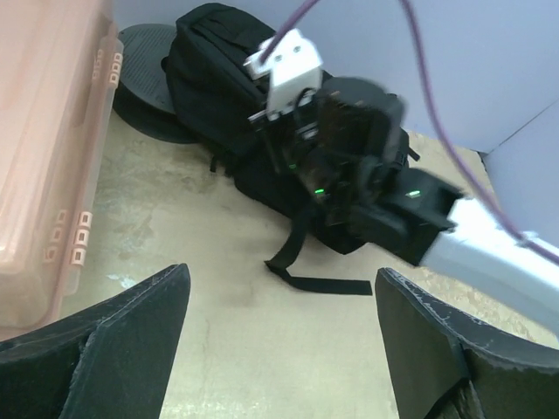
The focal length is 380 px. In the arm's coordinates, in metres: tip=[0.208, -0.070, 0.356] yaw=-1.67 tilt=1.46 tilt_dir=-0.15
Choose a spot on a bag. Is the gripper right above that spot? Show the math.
Bag: at (217, 96)
Where the gripper would land: (159, 402)
Offset right in the image ≈ -0.017 m (measured in the arm's xy plane; from this camera angle, the point appears right of the landing spot)
Offset up in the image ≈ 0.326 m
Image right, in the arm's axes = (cos(yaw), sin(yaw)) = (cos(-1.67), sin(-1.67)) = (-0.099, -0.995)
Image up, in the arm's axes = (-sin(yaw), cos(yaw)) = (0.995, -0.099)
Move = offset right × image right + offset up × image up = -0.017 × (-0.099, -0.995) + 0.326 × (0.995, -0.099) = (0.326, -0.015) m
Target = tip + move = (0.208, -0.070) + (0.326, -0.015) = (0.534, -0.085) m
Distance to move = √(0.326² + (-0.015)²) = 0.326 m
Lined up (within 0.02 m)? 0.326 ≥ 0.02, so no
